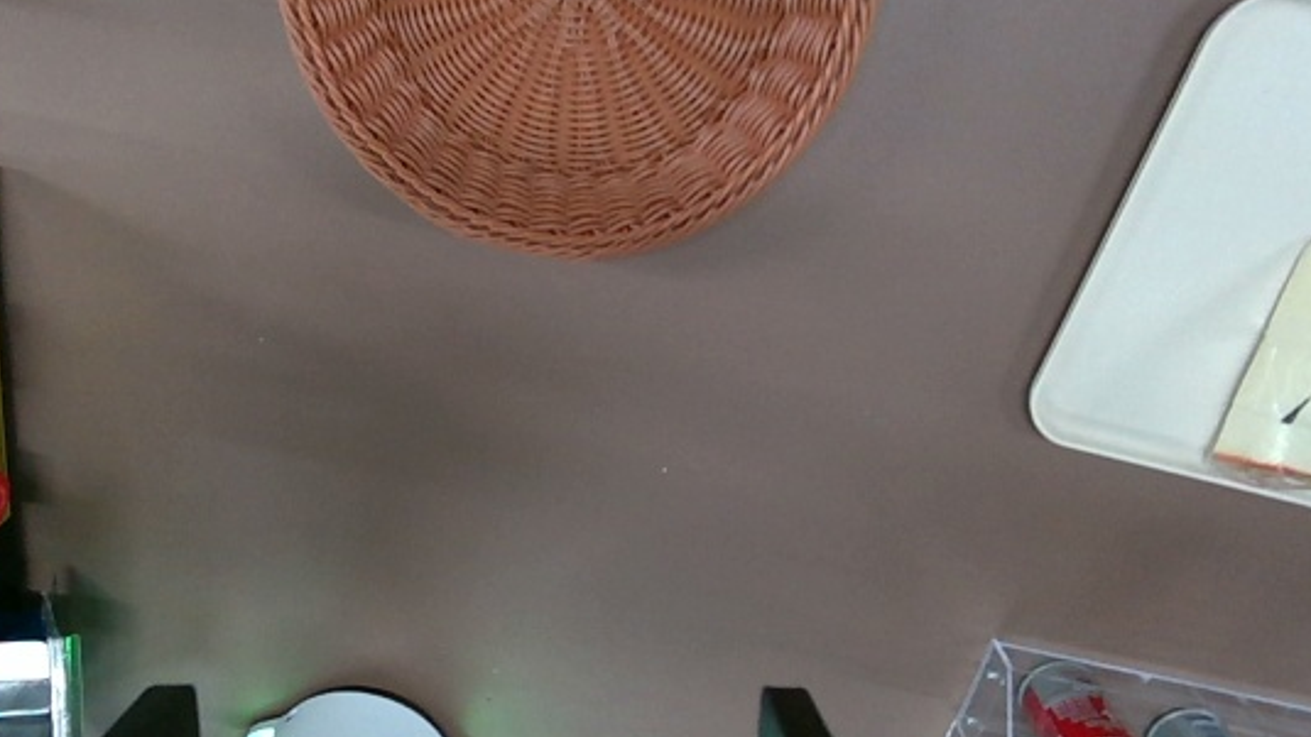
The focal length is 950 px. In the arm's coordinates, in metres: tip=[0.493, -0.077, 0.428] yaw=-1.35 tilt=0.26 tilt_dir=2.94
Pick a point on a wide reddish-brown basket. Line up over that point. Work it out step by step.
Wide reddish-brown basket: at (577, 8)
Spot straight below the gripper: (609, 213)
Error right in the picture ≈ -0.020 m
Error up in the picture ≈ 0.104 m
Picture right, in the arm's axes = (cos(yaw), sin(yaw)) = (cos(-1.35), sin(-1.35)) = (0.219, -0.976)
Picture up, in the arm's axes = (-sin(yaw), cos(yaw)) = (0.976, 0.219)
Move = error right × picture right + error up × picture up = -0.020 × (0.219, -0.976) + 0.104 × (0.976, 0.219) = (0.097, 0.042) m
New position = tip + move = (0.493, -0.077) + (0.097, 0.042) = (0.590, -0.035) m
Length of the move = √(0.097² + 0.042²) = 0.106 m
Already lined up (within 0.02 m)? 0.106 ≥ 0.02, so no
